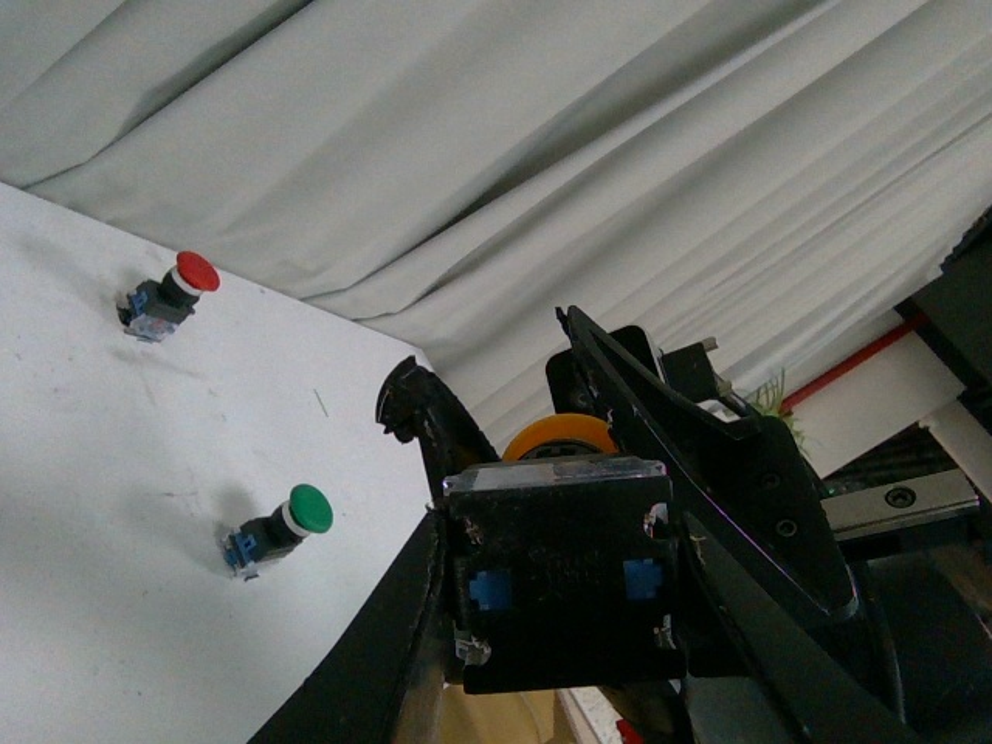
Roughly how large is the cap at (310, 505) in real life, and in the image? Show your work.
True size ~ 3.4 cm
Opposite edges: (310, 485), (310, 530)
Size in pixels = 530 - 485 = 45 px
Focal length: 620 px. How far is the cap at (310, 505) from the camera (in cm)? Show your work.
Distance = focal length * true size / size in pixels = 620 * 3.4 / 45 = 46.8 cm
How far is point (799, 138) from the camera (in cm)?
90.4
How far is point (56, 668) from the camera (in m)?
0.305
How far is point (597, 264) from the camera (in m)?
1.021
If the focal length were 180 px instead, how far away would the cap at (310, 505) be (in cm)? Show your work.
Distance = focal length * true size / size in pixels = 180 * 3.4 / 45 = 13.6 cm
